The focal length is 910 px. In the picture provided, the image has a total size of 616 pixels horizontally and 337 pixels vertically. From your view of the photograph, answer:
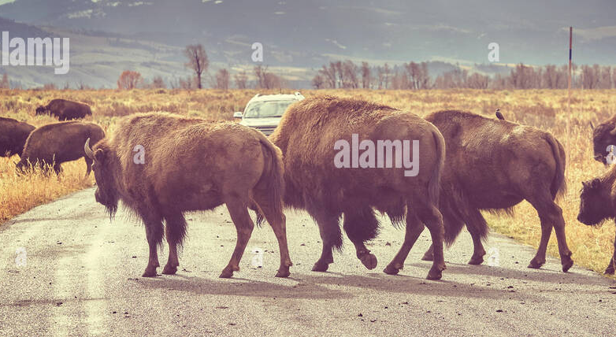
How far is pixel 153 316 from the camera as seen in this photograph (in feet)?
26.6

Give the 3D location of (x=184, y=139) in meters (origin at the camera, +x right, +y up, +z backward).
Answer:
(-1.37, 0.32, -10.26)

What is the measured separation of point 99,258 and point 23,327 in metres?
3.61

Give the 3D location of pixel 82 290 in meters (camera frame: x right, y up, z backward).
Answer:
(-2.30, -1.25, -9.44)

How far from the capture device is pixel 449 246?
10796 mm

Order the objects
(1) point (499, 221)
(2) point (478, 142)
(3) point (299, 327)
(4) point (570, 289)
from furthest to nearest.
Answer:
(1) point (499, 221) → (2) point (478, 142) → (4) point (570, 289) → (3) point (299, 327)

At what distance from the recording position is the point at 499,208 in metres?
10.9

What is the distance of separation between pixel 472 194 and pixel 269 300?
3.28m

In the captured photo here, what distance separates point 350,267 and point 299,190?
1.07 metres

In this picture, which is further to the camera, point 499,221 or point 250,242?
point 499,221

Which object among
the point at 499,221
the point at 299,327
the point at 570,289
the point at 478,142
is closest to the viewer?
the point at 299,327

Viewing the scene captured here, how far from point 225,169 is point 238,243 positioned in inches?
32.4

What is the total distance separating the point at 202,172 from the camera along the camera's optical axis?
10079mm

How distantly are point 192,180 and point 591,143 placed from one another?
15185 mm

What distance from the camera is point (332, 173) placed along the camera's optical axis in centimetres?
1021

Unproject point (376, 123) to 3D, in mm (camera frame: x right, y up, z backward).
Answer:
(760, 505, -10105)

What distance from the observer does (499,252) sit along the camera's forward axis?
38.3 ft

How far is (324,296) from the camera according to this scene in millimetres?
8867

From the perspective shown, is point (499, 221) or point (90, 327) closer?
point (90, 327)

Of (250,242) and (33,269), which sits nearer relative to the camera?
(33,269)

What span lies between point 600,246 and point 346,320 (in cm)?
526

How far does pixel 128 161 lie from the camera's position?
10748 mm

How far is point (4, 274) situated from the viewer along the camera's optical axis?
1037 centimetres
